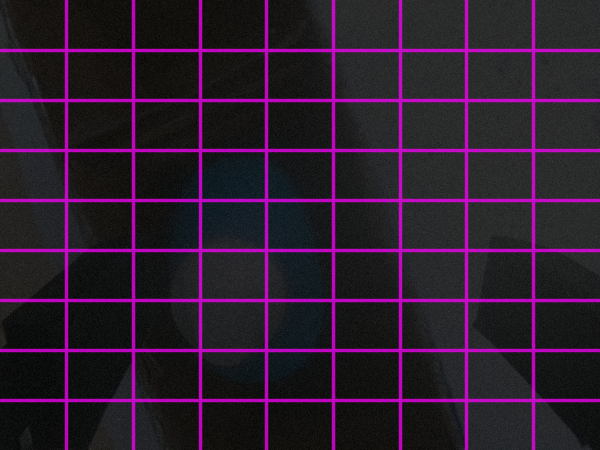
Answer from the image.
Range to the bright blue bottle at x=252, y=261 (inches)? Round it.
4 in.

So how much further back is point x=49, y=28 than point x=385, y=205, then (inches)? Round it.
1 in.

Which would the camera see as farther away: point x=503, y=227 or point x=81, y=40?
Point x=503, y=227.

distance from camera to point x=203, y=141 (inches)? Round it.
8 in.

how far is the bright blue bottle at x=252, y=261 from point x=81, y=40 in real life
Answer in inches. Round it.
6 in.

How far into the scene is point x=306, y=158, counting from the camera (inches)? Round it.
12 in.

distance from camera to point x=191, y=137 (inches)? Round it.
8 in.

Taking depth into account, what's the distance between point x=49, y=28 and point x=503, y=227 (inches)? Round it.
12 in.

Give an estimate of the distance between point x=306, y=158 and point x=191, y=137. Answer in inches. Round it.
5 in.

